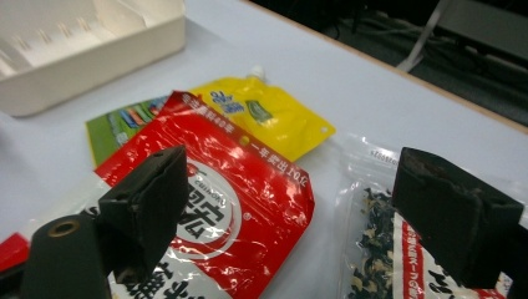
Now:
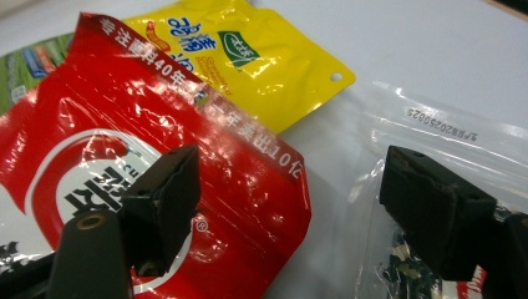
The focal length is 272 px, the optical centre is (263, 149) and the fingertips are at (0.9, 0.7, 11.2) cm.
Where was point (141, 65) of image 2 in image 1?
[206, 120]
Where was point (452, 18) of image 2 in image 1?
[396, 93]
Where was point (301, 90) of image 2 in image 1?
[302, 138]
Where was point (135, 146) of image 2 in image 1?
[201, 168]
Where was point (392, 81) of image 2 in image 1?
[359, 133]
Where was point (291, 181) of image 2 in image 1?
[301, 188]
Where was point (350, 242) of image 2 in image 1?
[338, 233]
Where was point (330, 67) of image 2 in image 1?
[319, 124]
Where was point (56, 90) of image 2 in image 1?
[150, 135]
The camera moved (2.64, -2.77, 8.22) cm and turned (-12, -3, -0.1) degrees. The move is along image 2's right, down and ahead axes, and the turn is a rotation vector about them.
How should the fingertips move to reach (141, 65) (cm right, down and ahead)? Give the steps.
In image 1: (206, 120)
Lens distortion: small
Corrected for the turn = (206, 120) rotated by (12, 3, 0.1) degrees = (219, 61)
Disparity in x = 219 - 141 = 78 px
Pixels from centre = 219 - 263 = -44 px
Depth = (focal length × move right - pixels from centre × move ahead) / disparity = (272 × 2.64 - (-44) × 8.22) / 78 = (718.08 - (-361.68)) / 78 = 1079.76 / 78 = 13.8 cm
Right of the camera = (x - centre x) × depth / focal length = (141 - 263) × 13.8 / 272 = -6.2 cm
Down from the camera = (y - centre y) × depth / focal length = (65 - 149) × 13.8 / 272 = -4.3 cm
From the fingertips = (right, down, depth) - fingertips = (-6.2, -4.3, 13.8) - (0.9, 0.7, 11.2) = (-7.1, -5.0, 2.6) cm
Between the fingers? no
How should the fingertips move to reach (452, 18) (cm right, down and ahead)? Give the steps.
In image 1: (396, 93)
Lens distortion: small
Corrected for the turn = (396, 93) rotated by (12, 3, 0.1) degrees = (425, 28)
Disparity in x = 425 - 452 = -27 px
Pixels from centre = 425 - 263 = 162 px
Depth = (focal length × move right - pixels from centre × move ahead) / disparity = (272 × 2.64 - 162 × 8.22) / (-27) = (718.08 - 1331.64) / (-27) = -613.56 / (-27) = 22.7 cm
Right of the camera ≈ 16.0 cm
Down from the camera ≈ -11.1 cm
From the fingertips = (right, down, depth) - fingertips = (16.0, -11.1, 22.7) - (0.9, 0.7, 11.2) = (15.1, -11.8, 11.5) cm
Between the fingers? no
